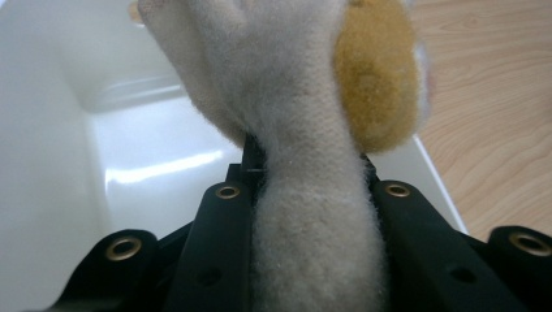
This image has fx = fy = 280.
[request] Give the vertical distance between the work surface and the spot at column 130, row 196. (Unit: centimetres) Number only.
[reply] 0.0
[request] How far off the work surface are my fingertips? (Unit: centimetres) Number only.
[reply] 12.9
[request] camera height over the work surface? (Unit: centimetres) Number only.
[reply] 22.3
